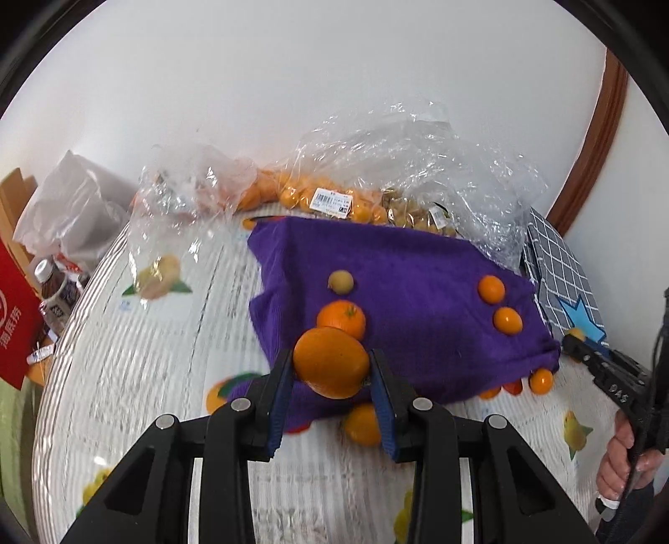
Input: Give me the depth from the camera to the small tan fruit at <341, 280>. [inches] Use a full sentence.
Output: The distance between the camera and the small tan fruit at <341, 280> comes out to 10.1 in.
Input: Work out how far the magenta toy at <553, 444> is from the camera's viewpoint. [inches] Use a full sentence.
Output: This photo doesn't show any magenta toy.
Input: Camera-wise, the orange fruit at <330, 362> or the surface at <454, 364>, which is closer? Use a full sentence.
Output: When the orange fruit at <330, 362> and the surface at <454, 364> are compared by distance to the camera, the closer is the orange fruit at <330, 362>.
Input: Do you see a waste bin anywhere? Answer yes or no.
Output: No
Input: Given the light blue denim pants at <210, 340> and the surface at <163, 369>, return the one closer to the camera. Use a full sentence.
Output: The camera can't see the light blue denim pants from here.
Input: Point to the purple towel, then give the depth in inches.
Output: <409, 293>, 11.3 in
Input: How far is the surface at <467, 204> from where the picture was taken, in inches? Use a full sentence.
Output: Relative to the camera, the surface at <467, 204> sits at a depth of 13.4 in.
